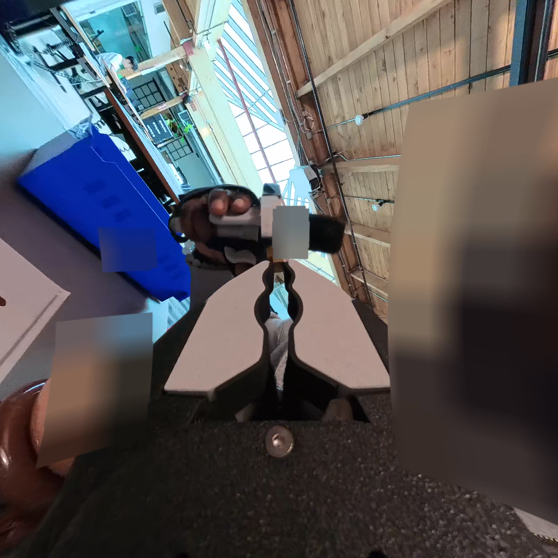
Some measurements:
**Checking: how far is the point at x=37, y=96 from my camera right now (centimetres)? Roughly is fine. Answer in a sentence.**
It's roughly 236 centimeters from the lens.

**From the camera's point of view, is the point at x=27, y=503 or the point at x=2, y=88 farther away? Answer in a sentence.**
The point at x=2, y=88 is further away.

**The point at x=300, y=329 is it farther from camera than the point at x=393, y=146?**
Nope.

